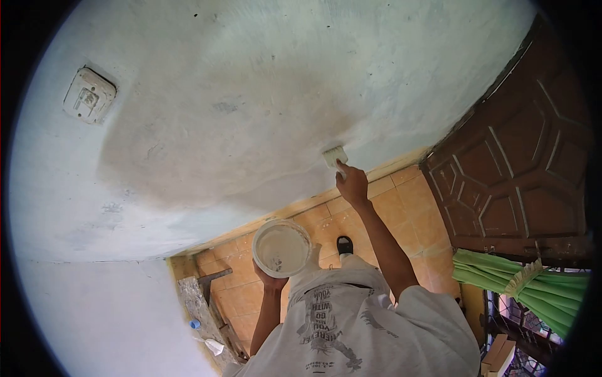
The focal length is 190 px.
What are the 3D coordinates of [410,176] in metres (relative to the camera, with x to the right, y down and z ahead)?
(0.883, -0.164, 1.453)

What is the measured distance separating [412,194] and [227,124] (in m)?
1.485

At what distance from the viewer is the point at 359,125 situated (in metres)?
0.525

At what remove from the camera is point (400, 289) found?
37.7cm

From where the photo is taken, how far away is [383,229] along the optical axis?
45.7cm

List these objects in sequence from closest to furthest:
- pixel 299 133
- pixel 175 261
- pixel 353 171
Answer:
pixel 299 133
pixel 353 171
pixel 175 261

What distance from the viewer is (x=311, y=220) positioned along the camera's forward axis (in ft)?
5.085

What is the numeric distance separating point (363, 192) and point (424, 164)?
1240 mm

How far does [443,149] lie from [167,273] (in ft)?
7.641

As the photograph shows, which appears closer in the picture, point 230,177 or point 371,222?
point 371,222

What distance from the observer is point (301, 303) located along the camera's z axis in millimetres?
435

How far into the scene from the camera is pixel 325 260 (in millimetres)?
1496

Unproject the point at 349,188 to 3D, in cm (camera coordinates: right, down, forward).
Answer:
(11.6, -1.9, 50.3)

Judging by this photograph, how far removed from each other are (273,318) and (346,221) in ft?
3.661

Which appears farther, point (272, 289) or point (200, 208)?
point (200, 208)

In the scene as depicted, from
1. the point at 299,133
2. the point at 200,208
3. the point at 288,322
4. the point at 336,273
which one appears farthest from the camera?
the point at 200,208

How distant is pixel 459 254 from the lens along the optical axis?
1067 mm

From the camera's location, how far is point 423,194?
1373 millimetres

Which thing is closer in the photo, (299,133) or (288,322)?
(288,322)

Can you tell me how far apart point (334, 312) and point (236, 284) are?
154.4 centimetres

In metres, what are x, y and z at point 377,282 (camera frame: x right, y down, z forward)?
(0.211, 0.254, 0.500)

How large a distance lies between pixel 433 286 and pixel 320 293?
137.4cm

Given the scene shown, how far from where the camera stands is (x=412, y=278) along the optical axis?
0.378 meters
